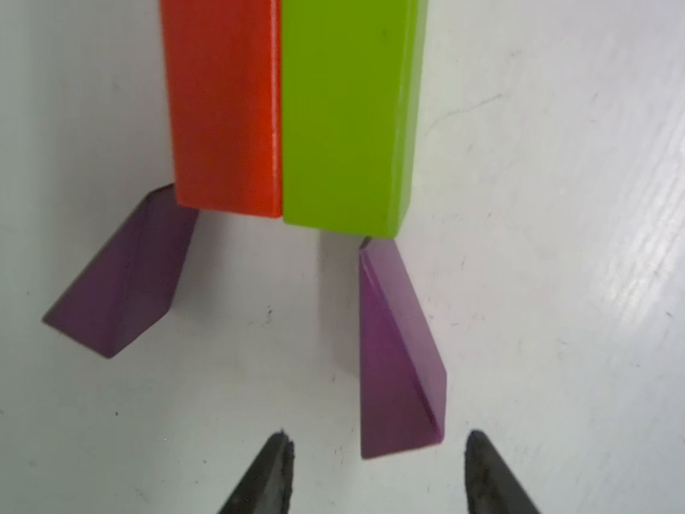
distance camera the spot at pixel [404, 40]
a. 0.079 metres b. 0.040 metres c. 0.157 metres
a
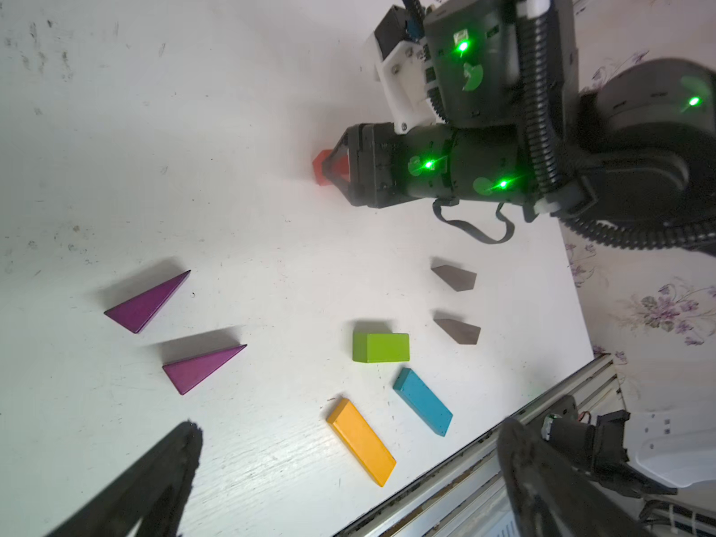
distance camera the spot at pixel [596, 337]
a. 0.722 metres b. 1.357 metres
a
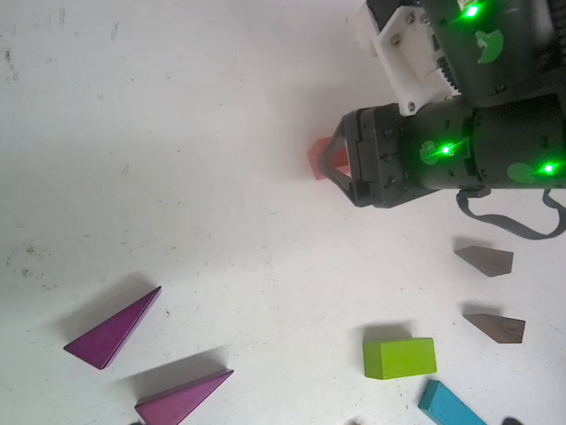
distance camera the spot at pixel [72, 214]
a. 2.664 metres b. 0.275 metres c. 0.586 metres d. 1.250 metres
b
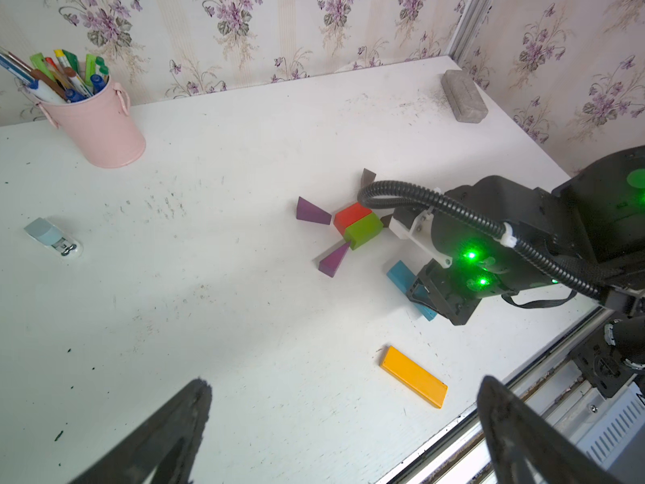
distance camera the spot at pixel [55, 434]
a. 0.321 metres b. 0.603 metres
a
